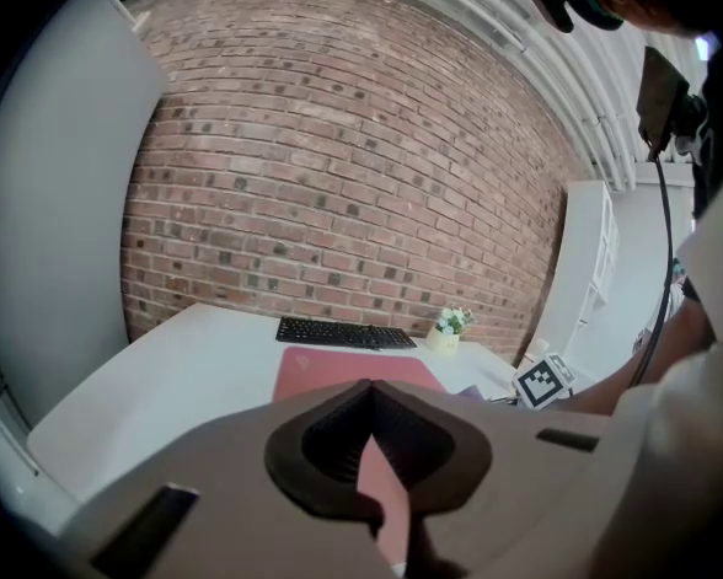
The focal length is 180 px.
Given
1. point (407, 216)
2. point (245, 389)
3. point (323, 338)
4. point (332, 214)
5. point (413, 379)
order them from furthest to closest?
point (407, 216), point (332, 214), point (323, 338), point (413, 379), point (245, 389)

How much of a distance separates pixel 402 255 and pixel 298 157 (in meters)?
0.47

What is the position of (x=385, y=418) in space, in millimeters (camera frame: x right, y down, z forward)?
(12, 70, 87)

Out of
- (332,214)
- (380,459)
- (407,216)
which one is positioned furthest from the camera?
(407,216)

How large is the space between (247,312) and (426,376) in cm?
59.0

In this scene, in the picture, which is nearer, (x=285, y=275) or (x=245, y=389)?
(x=245, y=389)

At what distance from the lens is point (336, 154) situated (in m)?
0.52

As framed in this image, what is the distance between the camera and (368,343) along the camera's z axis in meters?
0.54

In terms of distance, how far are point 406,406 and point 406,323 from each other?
0.69 m

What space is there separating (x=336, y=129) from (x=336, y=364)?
2.304 ft

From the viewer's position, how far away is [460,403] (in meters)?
0.07

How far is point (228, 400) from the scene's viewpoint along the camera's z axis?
245 millimetres

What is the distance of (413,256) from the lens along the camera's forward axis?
66.7cm

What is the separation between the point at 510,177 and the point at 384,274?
2.730 ft

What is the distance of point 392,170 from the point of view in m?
0.57

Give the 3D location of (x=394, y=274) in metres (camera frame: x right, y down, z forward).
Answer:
(0.118, -0.054, 0.667)

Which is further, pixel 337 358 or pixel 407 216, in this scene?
pixel 407 216

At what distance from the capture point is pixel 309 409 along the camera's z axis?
0.232 ft

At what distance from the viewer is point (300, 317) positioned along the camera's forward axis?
624 mm

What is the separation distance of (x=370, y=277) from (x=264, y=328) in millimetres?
380

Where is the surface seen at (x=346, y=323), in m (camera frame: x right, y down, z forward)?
(-0.054, 0.119, 0.632)

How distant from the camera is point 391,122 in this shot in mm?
517

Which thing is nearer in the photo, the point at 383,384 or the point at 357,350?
the point at 383,384
